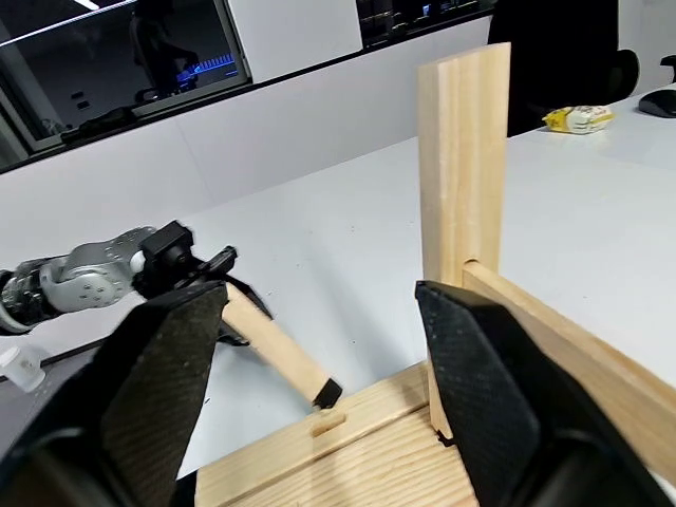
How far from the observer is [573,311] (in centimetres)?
28.9

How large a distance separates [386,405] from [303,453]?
0.07 m

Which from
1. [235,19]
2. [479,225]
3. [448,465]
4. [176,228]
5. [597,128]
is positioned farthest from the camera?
[235,19]

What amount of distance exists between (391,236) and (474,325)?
41.3cm

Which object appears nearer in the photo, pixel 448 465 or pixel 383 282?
pixel 448 465

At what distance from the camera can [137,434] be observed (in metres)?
0.06

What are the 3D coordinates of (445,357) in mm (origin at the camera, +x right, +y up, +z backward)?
(30, -22, -83)

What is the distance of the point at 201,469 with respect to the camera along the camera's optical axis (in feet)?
0.77

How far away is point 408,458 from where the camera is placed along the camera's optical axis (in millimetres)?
204

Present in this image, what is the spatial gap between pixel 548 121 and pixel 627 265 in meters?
0.46

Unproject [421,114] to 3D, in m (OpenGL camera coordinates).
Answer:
(0.041, 0.069, -0.142)

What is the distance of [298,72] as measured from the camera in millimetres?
1256

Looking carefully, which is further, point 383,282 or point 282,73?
point 282,73

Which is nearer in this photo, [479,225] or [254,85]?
[479,225]

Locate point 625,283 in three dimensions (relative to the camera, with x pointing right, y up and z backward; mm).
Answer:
(276, -11, -297)

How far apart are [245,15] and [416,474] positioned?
144.2cm

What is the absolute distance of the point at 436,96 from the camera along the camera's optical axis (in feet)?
0.43

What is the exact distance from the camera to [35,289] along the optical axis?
1.046ft

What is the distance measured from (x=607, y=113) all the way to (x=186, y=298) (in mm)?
779

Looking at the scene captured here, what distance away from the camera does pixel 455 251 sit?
0.512 feet

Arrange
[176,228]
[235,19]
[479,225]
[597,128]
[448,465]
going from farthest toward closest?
1. [235,19]
2. [597,128]
3. [176,228]
4. [448,465]
5. [479,225]

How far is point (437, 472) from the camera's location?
0.636 ft

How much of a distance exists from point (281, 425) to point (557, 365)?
25.1cm
